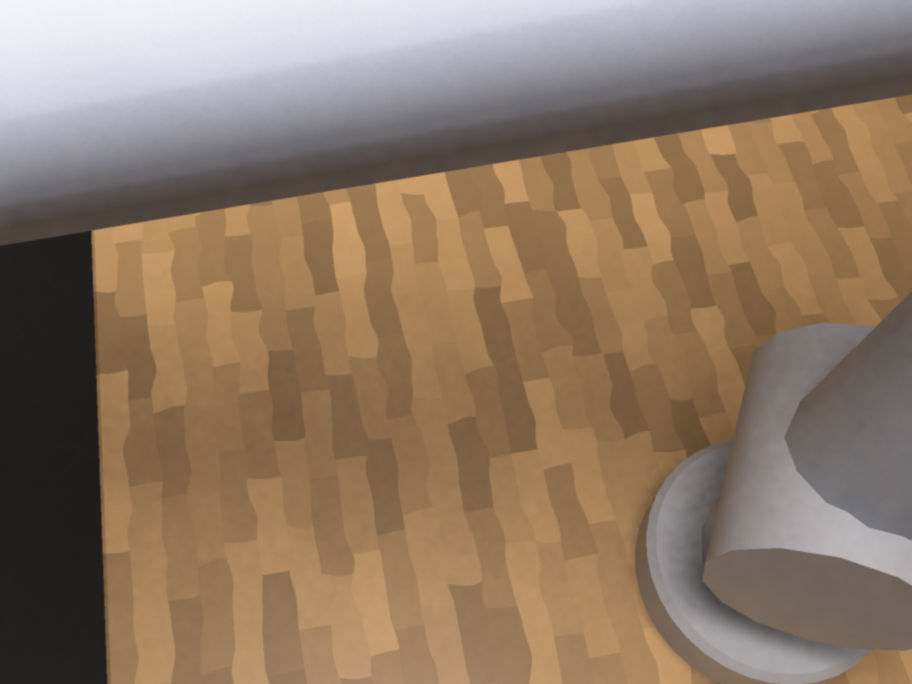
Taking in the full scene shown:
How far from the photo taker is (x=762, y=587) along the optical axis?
1.469ft

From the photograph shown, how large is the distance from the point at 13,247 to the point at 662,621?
4.269ft

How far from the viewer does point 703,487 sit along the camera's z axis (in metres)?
0.557

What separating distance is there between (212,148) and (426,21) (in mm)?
42

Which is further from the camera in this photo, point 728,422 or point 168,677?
point 728,422

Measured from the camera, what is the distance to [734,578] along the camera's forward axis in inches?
17.66

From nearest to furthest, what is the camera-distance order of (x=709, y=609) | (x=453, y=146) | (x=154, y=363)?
1. (x=453, y=146)
2. (x=709, y=609)
3. (x=154, y=363)

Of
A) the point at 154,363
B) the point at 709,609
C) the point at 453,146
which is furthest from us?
the point at 154,363

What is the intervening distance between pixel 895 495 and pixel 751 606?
0.357 feet

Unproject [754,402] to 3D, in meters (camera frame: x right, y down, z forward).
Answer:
(0.129, 0.026, 0.468)

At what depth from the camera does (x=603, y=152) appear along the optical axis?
0.703 metres

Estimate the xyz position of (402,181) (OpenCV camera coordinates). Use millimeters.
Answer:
(-34, -101, 681)

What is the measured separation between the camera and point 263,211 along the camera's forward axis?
664mm

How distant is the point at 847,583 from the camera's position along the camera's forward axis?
417 mm

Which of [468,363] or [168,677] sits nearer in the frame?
[168,677]

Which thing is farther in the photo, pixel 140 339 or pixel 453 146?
pixel 140 339

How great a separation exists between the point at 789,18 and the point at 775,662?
16.61 inches

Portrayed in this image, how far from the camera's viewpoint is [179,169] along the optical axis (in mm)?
180

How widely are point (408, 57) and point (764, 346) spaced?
35.6 cm

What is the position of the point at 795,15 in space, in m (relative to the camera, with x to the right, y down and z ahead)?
(0.050, -0.048, 0.158)

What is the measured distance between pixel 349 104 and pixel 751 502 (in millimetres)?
312

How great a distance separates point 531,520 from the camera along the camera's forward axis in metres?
0.579

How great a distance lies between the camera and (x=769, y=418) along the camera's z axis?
1.480 feet
